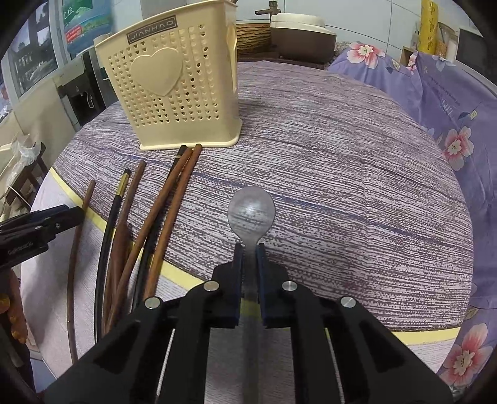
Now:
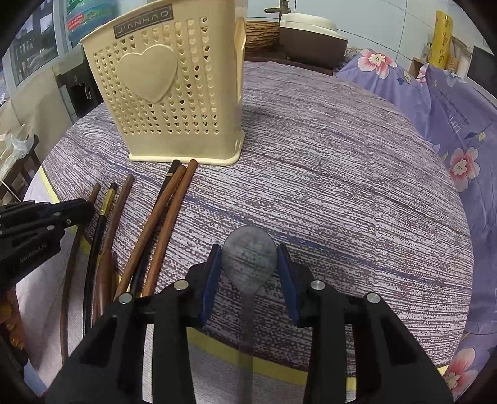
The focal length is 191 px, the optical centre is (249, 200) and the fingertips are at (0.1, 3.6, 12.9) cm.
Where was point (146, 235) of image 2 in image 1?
[158, 205]
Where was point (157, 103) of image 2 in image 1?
[165, 96]
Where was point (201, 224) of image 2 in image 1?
[207, 192]
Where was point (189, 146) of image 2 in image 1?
[194, 132]
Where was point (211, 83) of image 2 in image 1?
[210, 76]
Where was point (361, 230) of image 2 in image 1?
[350, 191]
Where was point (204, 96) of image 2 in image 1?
[205, 87]
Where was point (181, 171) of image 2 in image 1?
[188, 153]
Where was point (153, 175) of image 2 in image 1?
[163, 159]
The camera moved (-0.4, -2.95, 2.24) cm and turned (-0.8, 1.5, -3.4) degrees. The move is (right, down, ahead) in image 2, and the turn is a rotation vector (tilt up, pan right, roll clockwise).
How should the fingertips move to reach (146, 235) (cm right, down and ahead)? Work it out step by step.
Same point in image 1: (158, 205)
Lens distortion: too large to triangulate
Depth by eye ≈ 12.7 cm
Right of the camera ≈ -7.7 cm
Down from the camera ≈ 2.6 cm
From the fingertips = (right, down, depth) - fingertips = (-7.7, 2.6, 12.7) - (0.1, 3.6, 12.9) = (-7.8, -1.0, -0.2) cm
Is that point where the fingertips would close? no
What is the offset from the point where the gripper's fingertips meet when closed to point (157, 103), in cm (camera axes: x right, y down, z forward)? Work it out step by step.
Same point in image 1: (165, 96)
Lens distortion: too large to triangulate
Depth by eye ≈ 13.0 cm
Right of the camera ≈ -7.6 cm
Down from the camera ≈ -8.0 cm
From the fingertips = (right, down, depth) - fingertips = (-7.6, -8.0, 13.0) - (0.1, 3.6, 12.9) = (-7.7, -11.6, 0.1) cm
Is that point where the fingertips would close? no
